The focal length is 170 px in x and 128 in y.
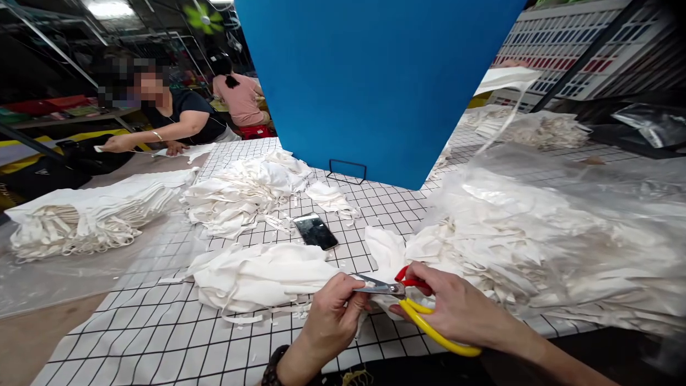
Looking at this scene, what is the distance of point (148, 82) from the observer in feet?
2.43

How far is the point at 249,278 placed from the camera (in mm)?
370

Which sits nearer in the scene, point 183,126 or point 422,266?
point 422,266

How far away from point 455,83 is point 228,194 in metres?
0.67

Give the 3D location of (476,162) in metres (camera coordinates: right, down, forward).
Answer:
(0.507, -0.154, 0.700)

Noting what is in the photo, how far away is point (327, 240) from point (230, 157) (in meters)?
0.78

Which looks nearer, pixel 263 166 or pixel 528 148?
pixel 263 166

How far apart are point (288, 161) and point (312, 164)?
0.338 ft

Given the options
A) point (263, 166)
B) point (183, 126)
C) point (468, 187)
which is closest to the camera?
point (468, 187)

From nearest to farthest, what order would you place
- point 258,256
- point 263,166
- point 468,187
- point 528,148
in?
point 258,256 < point 468,187 < point 263,166 < point 528,148

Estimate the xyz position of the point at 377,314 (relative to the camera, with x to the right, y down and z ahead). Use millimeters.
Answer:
(68, 320, 346)

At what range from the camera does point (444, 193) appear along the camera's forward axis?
46.6cm

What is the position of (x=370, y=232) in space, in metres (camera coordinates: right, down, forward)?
(0.071, 0.141, 0.465)

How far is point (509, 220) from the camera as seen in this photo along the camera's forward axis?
1.351 feet

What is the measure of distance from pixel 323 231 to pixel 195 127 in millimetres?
977

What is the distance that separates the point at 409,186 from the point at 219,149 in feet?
3.36

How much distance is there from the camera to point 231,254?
1.433 ft

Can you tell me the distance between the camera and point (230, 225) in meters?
0.50

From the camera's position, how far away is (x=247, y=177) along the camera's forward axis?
0.59m

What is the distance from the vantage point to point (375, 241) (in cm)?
44.6

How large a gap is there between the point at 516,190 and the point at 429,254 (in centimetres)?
33.3

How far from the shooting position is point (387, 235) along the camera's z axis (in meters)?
0.45

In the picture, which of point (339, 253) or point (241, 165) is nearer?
point (339, 253)
